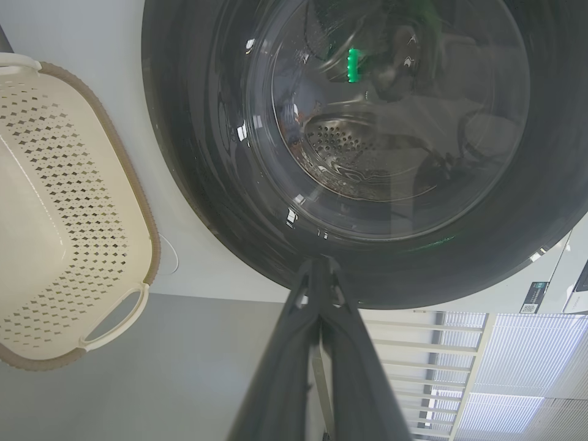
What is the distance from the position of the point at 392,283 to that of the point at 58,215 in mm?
469

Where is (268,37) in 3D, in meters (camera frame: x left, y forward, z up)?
(0.025, 0.300, 0.186)

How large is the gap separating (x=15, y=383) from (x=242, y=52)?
0.48m

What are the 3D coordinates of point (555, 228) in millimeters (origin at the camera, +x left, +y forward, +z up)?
(-262, 267, -9)

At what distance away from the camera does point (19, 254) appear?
1.354ft

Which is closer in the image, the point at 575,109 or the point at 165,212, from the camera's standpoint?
the point at 575,109

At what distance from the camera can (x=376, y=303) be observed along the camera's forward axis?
0.38 metres

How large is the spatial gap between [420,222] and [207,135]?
25.8cm

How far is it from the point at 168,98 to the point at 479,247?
368 mm

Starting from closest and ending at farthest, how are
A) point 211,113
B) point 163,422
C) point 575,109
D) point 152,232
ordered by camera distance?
point 575,109 < point 211,113 < point 152,232 < point 163,422

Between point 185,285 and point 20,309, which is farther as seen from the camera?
point 185,285

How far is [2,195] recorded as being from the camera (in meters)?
0.39

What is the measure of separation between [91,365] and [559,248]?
27.10 inches

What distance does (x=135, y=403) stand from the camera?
1.900ft

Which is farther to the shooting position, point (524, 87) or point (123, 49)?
point (123, 49)

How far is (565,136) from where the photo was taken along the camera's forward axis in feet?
0.75

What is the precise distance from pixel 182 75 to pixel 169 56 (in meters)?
0.02

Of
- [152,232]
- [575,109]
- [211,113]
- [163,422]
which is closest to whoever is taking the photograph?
[575,109]

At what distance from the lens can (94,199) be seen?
432mm

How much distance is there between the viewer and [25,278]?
0.42 m

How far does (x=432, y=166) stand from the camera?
31.3 cm

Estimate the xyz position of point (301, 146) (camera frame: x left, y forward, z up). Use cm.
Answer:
(-1.0, 35.4, 8.8)

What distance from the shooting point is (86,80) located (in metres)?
0.36
